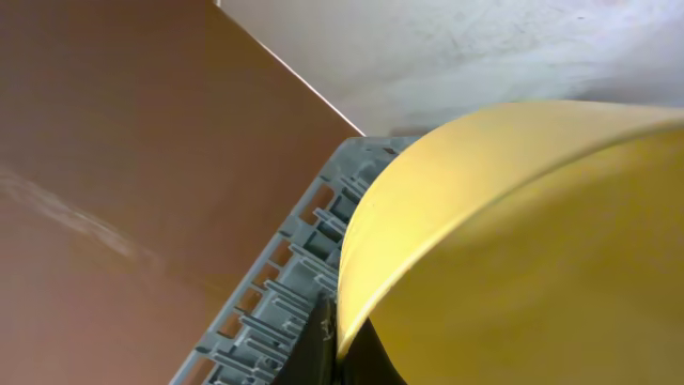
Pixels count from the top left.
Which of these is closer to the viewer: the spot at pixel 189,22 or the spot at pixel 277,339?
The spot at pixel 277,339.

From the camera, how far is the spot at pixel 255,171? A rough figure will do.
About 661mm.

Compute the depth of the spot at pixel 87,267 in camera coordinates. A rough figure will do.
About 579mm.

